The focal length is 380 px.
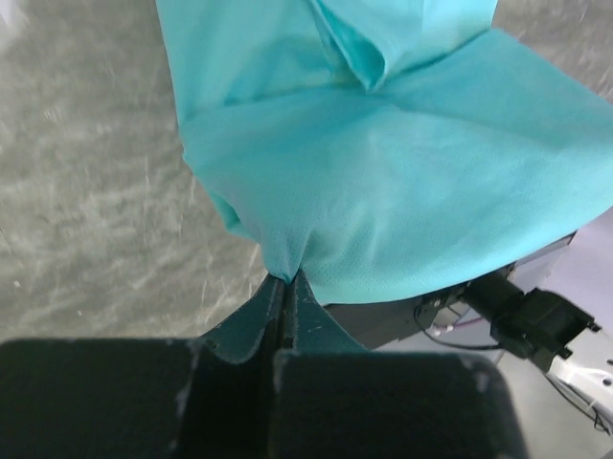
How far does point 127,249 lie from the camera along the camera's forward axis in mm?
246

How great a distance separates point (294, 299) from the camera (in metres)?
0.107

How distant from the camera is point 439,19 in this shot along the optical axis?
25.0cm

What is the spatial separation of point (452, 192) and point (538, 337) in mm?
346

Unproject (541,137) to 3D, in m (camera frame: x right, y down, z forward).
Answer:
(0.126, -0.050, 0.197)

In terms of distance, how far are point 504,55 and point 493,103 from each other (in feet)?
0.191

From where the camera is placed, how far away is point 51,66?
174 millimetres

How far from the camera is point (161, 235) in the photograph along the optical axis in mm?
253

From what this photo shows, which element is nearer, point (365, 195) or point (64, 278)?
point (365, 195)

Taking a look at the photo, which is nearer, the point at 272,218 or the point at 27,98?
the point at 272,218

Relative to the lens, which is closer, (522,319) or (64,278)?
(64,278)

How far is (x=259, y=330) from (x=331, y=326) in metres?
0.017

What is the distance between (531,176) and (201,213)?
19.8 centimetres

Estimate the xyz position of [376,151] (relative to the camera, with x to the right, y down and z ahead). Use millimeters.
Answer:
(34, -38, 179)

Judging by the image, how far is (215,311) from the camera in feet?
1.045

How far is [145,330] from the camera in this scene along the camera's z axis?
0.956ft

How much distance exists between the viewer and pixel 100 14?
173mm

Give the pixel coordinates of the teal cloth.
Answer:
(383,172)
